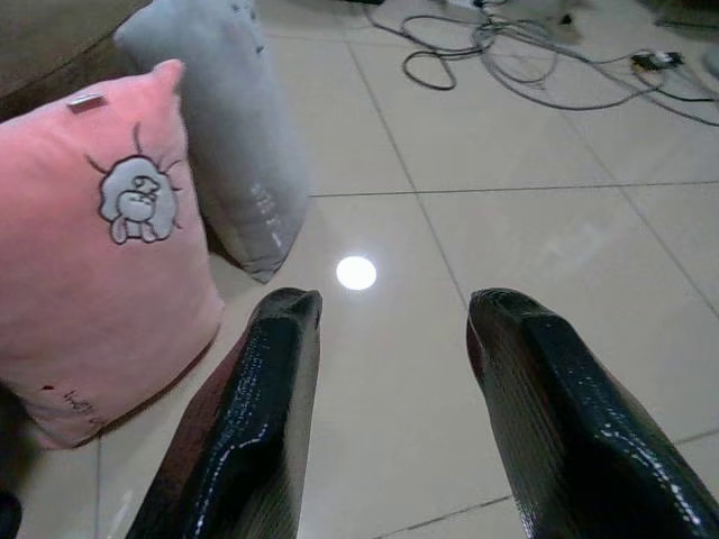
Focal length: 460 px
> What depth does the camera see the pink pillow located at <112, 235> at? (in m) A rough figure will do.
around 0.38 metres
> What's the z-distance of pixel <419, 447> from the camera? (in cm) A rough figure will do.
around 63 centimetres
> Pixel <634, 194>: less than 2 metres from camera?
yes
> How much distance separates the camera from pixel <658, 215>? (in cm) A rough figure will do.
around 105 centimetres
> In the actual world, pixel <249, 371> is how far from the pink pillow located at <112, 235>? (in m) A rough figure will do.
around 0.38 metres
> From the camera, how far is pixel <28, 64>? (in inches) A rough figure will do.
around 15 inches
